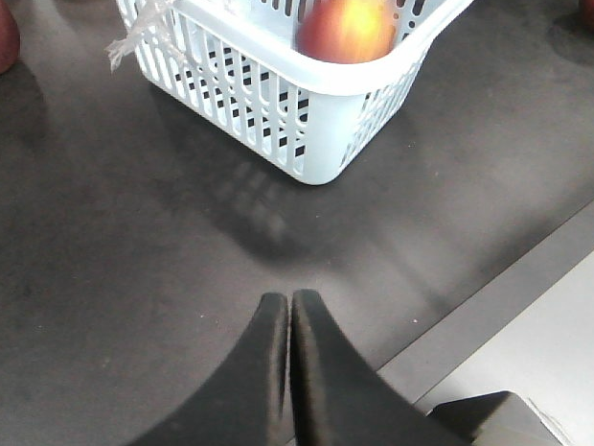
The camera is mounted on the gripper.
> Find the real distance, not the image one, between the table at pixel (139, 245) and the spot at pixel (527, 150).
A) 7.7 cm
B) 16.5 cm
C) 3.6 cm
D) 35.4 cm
D) 35.4 cm
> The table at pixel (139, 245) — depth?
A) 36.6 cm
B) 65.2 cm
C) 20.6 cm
A) 36.6 cm
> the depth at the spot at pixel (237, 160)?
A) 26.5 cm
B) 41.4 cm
B) 41.4 cm
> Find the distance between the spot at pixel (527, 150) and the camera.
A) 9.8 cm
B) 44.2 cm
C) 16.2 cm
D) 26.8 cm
B) 44.2 cm
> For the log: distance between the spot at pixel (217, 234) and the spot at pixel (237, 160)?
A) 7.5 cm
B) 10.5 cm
A) 7.5 cm
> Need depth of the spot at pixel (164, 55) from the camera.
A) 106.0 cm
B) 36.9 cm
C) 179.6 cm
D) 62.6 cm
B) 36.9 cm
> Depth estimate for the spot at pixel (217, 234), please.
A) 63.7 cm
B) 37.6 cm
B) 37.6 cm
